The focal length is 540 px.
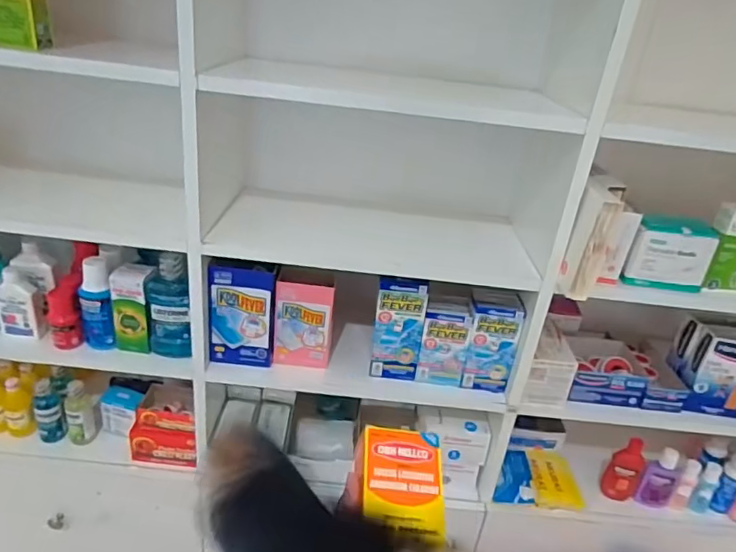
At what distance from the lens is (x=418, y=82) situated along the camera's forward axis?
94.1cm

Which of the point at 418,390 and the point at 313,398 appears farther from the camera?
the point at 313,398

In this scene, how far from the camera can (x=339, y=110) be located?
904 mm

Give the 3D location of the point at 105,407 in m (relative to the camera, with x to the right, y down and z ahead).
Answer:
(-0.459, 0.231, 0.938)

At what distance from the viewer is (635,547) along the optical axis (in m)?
0.966

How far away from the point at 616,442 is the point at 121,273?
910mm

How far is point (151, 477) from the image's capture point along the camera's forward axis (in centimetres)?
91.5

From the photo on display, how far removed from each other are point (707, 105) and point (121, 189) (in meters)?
1.091

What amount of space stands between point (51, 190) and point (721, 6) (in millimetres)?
1199

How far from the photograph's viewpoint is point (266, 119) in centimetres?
89.1

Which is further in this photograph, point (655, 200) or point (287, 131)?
point (655, 200)

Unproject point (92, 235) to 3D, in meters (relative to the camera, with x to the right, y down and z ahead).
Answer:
(-0.515, -0.075, 1.000)

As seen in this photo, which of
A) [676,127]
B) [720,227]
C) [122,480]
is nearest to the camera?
[720,227]

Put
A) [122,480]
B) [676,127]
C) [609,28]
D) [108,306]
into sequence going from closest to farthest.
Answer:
[609,28]
[108,306]
[122,480]
[676,127]

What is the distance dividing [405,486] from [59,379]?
78.7 centimetres

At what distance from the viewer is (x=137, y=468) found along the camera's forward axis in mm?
905

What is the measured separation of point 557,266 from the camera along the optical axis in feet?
2.373

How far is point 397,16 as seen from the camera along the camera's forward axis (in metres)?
0.902

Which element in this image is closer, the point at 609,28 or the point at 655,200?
the point at 609,28

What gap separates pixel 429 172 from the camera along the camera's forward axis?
923 mm

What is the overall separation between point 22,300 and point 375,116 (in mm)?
624

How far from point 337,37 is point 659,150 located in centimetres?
64.9

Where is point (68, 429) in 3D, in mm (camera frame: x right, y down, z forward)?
(-520, 266, 931)
